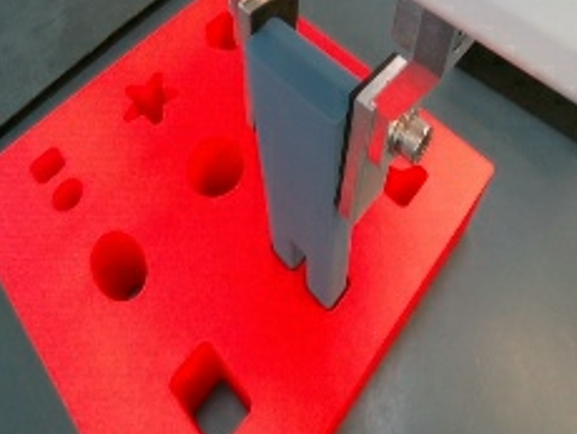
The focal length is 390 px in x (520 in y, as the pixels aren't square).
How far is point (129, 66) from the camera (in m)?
0.27
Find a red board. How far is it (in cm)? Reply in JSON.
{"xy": [126, 237], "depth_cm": 21.9}
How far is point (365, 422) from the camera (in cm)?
21.9
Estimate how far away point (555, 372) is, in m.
0.23
